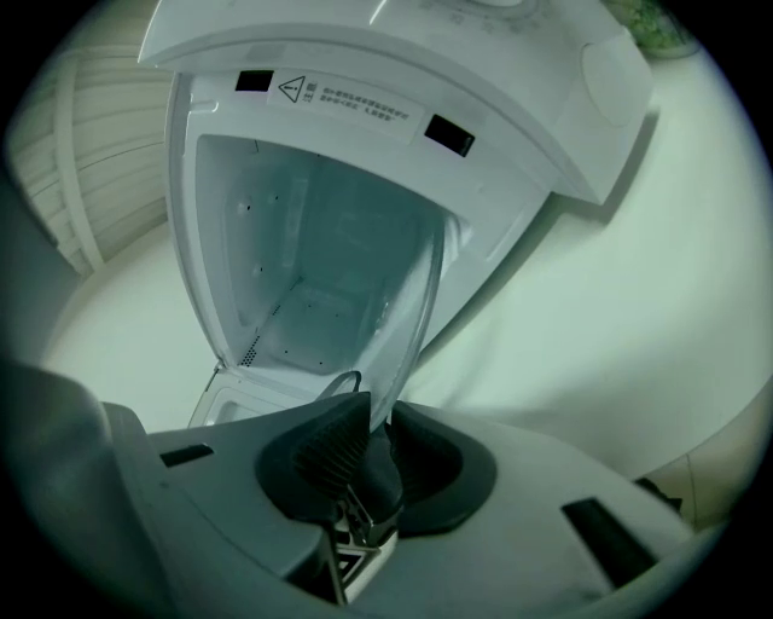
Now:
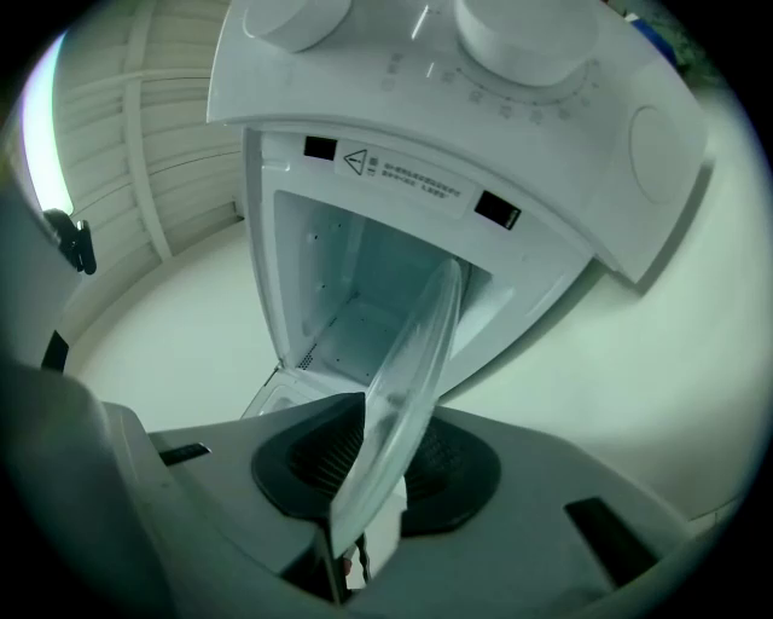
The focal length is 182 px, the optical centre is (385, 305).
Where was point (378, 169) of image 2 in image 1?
[316, 94]
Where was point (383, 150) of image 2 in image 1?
[323, 75]
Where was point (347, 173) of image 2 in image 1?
[281, 102]
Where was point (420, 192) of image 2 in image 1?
[364, 115]
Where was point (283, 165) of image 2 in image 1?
[211, 105]
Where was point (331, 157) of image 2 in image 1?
[265, 89]
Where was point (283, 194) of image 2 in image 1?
[208, 140]
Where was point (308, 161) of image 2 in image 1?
[239, 96]
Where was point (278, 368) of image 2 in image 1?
[218, 368]
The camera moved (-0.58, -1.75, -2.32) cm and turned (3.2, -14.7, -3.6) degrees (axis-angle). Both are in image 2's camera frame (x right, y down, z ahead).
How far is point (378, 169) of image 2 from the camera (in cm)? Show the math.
Match in image 1: (316, 94)
Lens distortion: too large to triangulate
Depth by eye ≈ 8.1 cm
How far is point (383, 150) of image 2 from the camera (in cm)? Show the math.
Match in image 1: (323, 75)
Lens distortion: too large to triangulate
Depth by eye ≈ 7.3 cm
